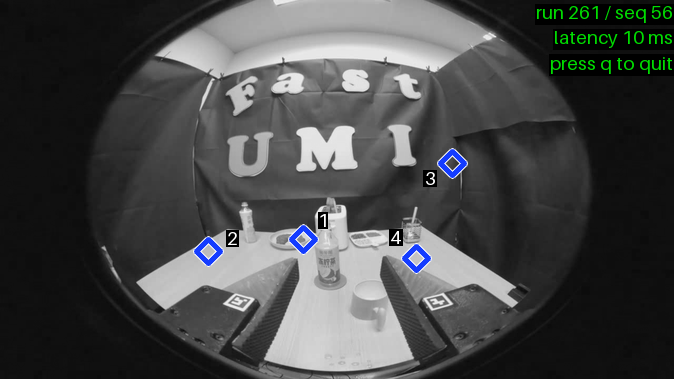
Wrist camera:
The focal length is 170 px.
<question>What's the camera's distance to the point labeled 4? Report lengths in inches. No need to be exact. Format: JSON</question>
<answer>{"estimate_in": 20}</answer>
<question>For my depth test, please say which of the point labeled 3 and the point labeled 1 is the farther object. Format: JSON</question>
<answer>{"estimate": "point labeled 3"}</answer>
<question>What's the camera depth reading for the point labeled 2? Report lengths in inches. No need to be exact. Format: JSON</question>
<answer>{"estimate_in": 20}</answer>
